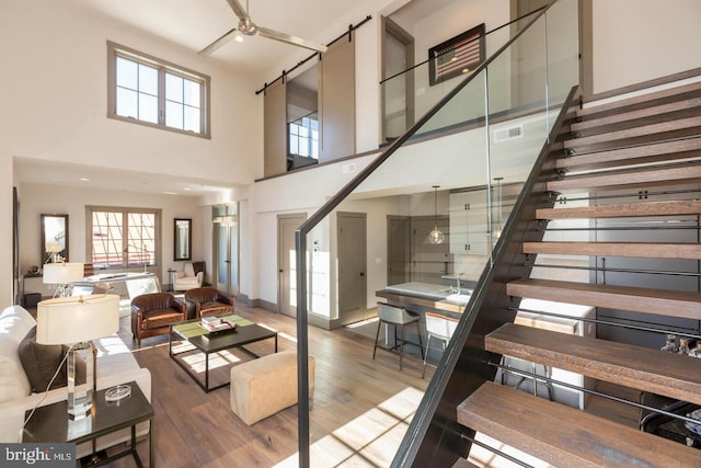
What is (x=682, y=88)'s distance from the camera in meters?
2.54

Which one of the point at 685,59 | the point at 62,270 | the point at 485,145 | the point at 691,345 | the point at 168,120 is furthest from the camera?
the point at 168,120

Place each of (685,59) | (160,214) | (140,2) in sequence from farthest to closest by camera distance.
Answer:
(160,214), (140,2), (685,59)

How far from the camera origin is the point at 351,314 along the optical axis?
5.79ft

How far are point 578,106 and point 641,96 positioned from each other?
56 cm

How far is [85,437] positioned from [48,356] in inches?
37.0

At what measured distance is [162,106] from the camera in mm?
5988

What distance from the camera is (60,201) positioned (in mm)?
7930

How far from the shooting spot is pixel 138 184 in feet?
24.8

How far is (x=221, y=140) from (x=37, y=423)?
5.74 meters

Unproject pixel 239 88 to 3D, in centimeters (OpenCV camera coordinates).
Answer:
(-247, -323, 711)

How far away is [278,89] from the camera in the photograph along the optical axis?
22.6ft

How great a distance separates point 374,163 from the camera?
1.50m

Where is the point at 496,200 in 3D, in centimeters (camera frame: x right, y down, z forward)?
(95, -22, 208)

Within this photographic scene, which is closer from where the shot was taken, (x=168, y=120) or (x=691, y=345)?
(x=691, y=345)

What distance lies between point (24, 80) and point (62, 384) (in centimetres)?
460

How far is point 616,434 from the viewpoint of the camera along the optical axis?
3.79 feet

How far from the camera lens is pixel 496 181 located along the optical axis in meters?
2.09

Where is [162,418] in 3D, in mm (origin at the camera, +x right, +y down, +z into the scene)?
(-1742, 1706, 2969)

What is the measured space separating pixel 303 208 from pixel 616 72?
4.88 metres

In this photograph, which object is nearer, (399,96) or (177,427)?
(177,427)

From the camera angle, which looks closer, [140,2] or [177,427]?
[177,427]

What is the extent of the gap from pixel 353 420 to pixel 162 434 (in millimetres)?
2469
